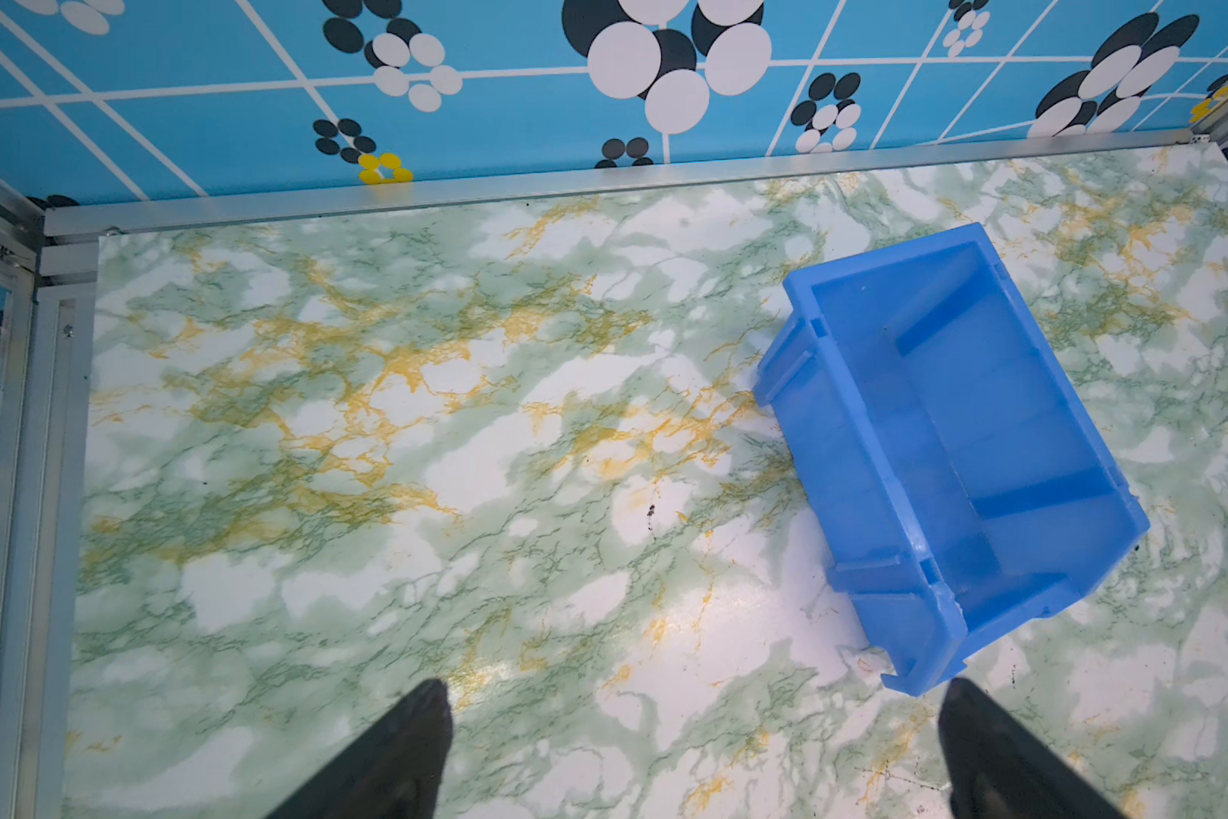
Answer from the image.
Depth reading at the bin at [944, 437], in cm?
=> 40.4 cm
Longest side of the bin at [944, 437] — how long, in cm?
=> 25.2 cm
